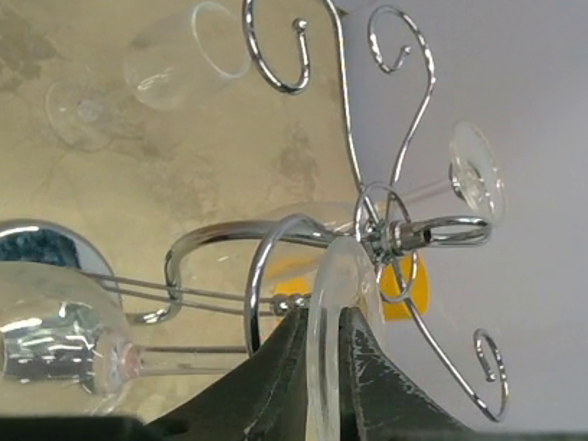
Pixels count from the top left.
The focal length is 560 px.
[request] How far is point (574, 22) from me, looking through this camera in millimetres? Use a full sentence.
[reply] From the viewpoint of this photo, point (574, 22) is 744 mm away.
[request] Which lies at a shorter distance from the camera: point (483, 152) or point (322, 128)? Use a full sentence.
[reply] Of point (483, 152) and point (322, 128), nearest the camera position is point (483, 152).
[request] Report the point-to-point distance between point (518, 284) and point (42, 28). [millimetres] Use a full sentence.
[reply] distance from point (518, 284) to point (42, 28) is roughly 633 mm
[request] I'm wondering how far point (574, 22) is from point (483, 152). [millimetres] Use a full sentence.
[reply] The segment joining point (483, 152) and point (574, 22) has a length of 537 mm.
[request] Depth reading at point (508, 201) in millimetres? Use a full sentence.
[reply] From the look of it, point (508, 201) is 773 mm from the camera.
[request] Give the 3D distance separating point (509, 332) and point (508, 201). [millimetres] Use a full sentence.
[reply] As the crow flies, point (509, 332) to point (508, 201) is 185 mm.
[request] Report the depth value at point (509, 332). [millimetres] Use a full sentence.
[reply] Relative to the camera, point (509, 332) sits at a depth of 748 mm.
